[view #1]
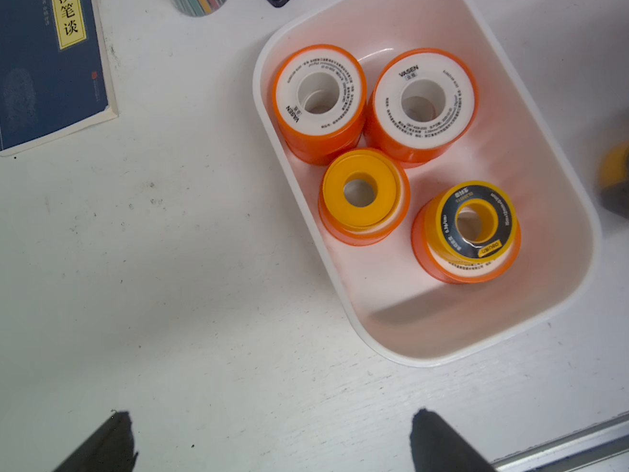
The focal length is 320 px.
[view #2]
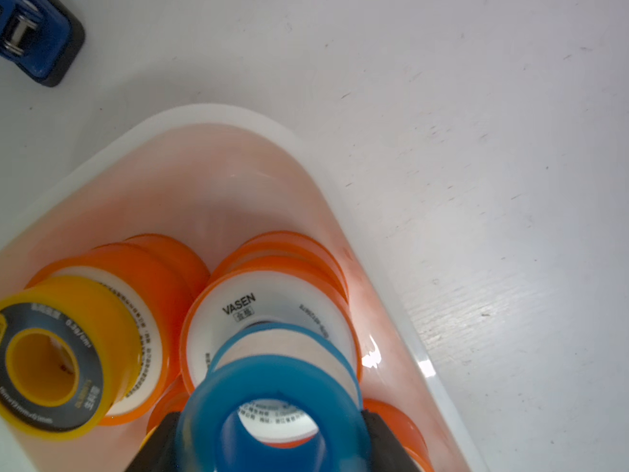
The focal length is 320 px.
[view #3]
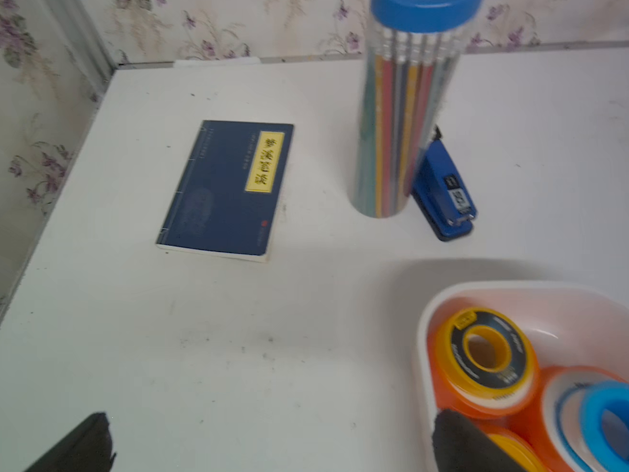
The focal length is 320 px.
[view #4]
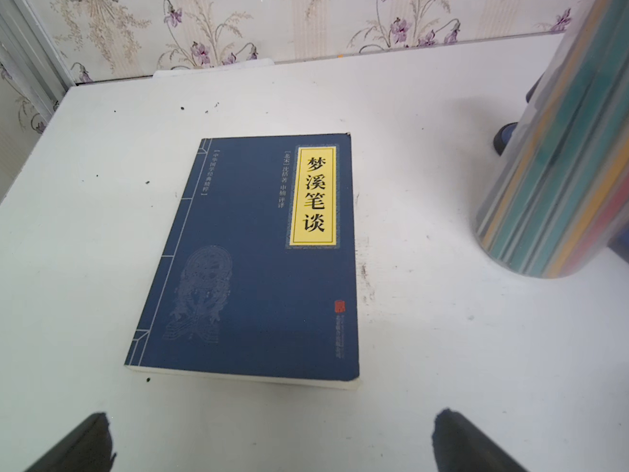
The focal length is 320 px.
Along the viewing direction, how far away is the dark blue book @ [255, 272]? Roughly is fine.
20 cm.
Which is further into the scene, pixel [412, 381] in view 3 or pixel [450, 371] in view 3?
Pixel [412, 381] in view 3.
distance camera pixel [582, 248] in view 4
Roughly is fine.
18 cm.
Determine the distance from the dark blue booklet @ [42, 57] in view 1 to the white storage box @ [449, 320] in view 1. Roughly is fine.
45 cm.
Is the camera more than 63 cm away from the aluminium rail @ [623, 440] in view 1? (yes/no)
No.
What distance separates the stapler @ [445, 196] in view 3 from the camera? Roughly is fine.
33 cm.
